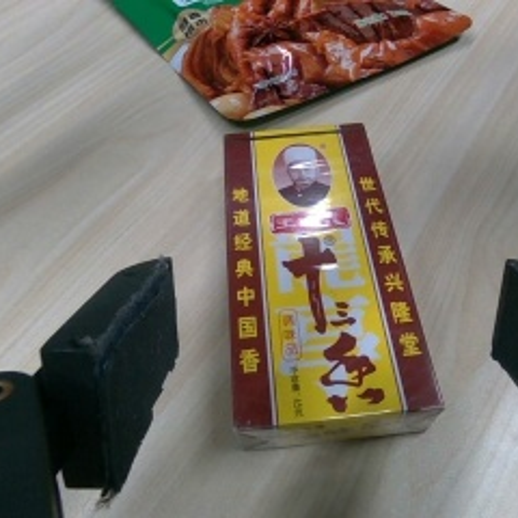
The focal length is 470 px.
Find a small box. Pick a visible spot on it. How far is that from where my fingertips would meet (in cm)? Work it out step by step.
Where the fingertips would meet: pixel (338, 286), depth ~ 11.2 cm
Small box: pixel (322, 281), depth ~ 15.1 cm
Ahead = object depth - fingertip depth = 15.1 - 11.2 = 3.9 cm
Right of the fingertips ~ -0.1 cm
Down from the fingertips ~ 0.1 cm
Straight-line distance = sqrt(ahead**2 + right**2 + down**2) = sqrt(3.9**2 + (-0.1)**2 + 0.1**2) = 3.9 cm
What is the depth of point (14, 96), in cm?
24.5
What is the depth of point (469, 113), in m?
0.235
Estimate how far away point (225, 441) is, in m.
0.146
